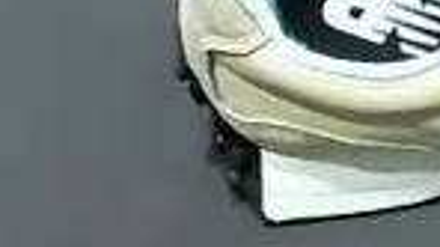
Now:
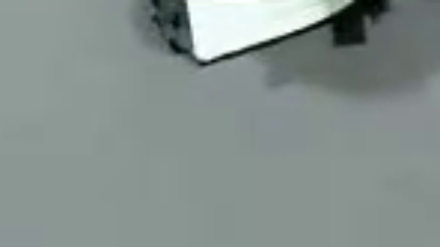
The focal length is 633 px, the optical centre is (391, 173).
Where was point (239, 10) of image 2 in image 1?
[326, 177]
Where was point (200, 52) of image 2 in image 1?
[270, 210]
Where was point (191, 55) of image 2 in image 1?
[258, 209]
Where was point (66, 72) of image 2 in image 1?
[113, 179]
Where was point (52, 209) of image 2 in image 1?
out of view
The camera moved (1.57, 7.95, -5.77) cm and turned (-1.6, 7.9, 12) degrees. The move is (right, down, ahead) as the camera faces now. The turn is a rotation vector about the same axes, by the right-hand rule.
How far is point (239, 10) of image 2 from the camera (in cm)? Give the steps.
In image 1: (326, 177)
Lens distortion: too large to triangulate
Depth by eye ≈ 28.9 cm
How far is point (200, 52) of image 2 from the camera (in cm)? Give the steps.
In image 1: (270, 210)
Lens distortion: too large to triangulate
Depth by eye ≈ 29.8 cm
